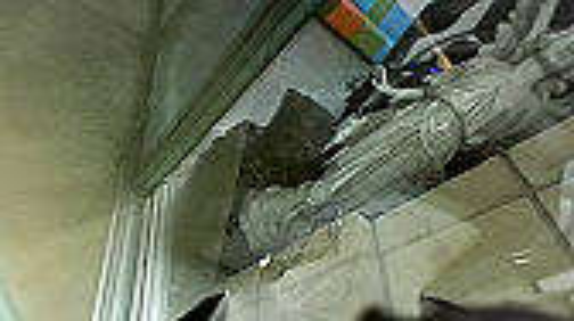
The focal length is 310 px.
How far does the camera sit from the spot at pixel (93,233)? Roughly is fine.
About 109 centimetres.

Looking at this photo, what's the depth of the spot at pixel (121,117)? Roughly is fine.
About 133 centimetres.

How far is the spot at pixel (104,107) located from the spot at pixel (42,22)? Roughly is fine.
About 44 centimetres.

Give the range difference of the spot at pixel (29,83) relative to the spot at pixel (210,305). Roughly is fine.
About 105 centimetres.

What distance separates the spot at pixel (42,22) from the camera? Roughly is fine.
About 130 centimetres.

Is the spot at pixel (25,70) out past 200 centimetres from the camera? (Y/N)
N.

